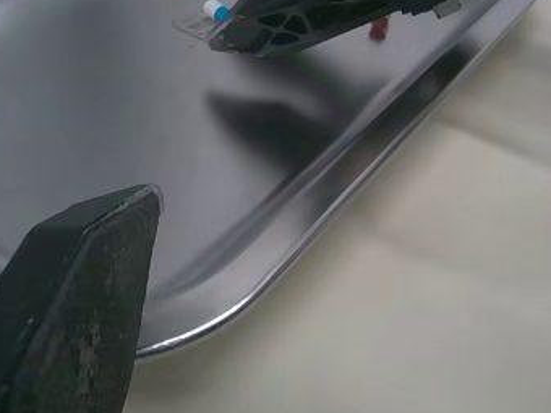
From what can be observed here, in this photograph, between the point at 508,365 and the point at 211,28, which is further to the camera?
the point at 211,28

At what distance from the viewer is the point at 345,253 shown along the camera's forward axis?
0.176 meters

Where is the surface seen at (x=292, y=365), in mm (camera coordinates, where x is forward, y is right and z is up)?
(151, 4, -36)

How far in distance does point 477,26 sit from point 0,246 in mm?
176

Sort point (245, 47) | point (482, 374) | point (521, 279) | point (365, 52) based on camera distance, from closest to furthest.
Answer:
point (482, 374), point (521, 279), point (245, 47), point (365, 52)

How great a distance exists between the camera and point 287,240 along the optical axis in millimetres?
146

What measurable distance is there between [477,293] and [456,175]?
0.158 feet

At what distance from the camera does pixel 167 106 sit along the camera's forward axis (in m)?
0.217

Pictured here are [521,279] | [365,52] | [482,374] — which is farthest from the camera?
[365,52]

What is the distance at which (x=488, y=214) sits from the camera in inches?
7.54

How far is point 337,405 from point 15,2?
0.210 m

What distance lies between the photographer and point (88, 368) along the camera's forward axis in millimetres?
75

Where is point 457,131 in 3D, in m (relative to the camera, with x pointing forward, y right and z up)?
(0.220, 0.065, 0.026)

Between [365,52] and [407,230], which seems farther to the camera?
[365,52]

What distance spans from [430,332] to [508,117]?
0.351 ft

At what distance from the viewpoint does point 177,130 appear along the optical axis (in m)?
0.208

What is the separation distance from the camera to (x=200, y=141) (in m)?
0.204

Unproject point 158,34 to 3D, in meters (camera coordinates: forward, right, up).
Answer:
(0.251, -0.046, 0.068)

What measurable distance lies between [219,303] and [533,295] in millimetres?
90

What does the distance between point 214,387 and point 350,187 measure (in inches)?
2.25

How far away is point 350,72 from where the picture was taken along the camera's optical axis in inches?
9.49

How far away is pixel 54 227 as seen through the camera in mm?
81

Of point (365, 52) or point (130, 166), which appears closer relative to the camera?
point (130, 166)
